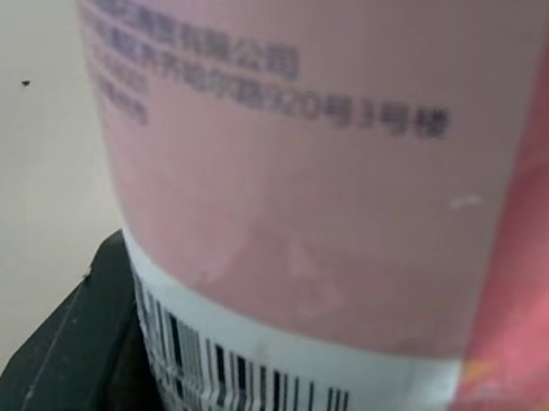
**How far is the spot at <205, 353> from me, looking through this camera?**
Depth: 0.057 m.

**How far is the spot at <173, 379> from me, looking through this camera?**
Depth: 0.064 m.

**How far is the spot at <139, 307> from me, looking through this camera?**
Depth: 0.066 m.

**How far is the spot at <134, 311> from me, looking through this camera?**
Depth: 0.070 m.

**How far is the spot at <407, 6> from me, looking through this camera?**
Depth: 0.037 m.

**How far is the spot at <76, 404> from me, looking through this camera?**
Depth: 0.061 m.

